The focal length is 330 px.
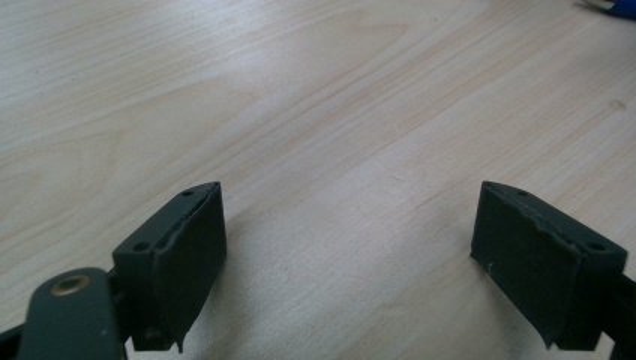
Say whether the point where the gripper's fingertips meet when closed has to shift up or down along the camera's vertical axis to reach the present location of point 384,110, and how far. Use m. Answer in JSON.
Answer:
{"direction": "up", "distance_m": 0.036}

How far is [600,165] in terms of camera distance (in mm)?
119

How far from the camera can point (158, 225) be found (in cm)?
6.9

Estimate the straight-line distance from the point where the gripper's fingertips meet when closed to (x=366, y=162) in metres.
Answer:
0.017

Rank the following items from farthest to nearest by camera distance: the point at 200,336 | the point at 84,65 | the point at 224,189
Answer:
the point at 84,65 → the point at 224,189 → the point at 200,336

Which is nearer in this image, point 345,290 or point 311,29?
point 345,290

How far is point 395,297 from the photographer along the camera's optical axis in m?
0.097

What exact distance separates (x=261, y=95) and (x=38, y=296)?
0.327 ft

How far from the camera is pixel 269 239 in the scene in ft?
0.345

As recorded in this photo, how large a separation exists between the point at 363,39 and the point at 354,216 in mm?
89

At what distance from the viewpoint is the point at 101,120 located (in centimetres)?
12.8

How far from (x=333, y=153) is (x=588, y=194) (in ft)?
0.299

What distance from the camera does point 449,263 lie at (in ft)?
0.334

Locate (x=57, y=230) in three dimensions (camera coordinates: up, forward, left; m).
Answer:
(-0.016, 0.106, 0.086)

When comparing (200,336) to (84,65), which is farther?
(84,65)

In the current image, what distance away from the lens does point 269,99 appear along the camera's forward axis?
134mm

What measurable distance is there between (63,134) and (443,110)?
15.0 cm

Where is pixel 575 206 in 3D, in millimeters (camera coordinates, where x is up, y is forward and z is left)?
(-9, 111, -89)

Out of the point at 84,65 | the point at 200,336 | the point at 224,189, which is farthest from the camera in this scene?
the point at 84,65

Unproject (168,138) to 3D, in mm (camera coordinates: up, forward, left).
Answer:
(16, 124, 57)

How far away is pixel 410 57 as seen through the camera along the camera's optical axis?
146mm

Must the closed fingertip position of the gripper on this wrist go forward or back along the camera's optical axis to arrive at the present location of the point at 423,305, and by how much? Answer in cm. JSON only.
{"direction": "back", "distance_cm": 1.8}

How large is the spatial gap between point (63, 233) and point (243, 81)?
85 mm

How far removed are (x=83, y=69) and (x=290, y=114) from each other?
0.095 meters

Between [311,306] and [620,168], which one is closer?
[311,306]

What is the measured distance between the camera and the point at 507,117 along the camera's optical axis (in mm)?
130

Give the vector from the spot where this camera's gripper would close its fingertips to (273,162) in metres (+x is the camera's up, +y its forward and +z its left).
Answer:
(0.014, 0.006, 0.026)
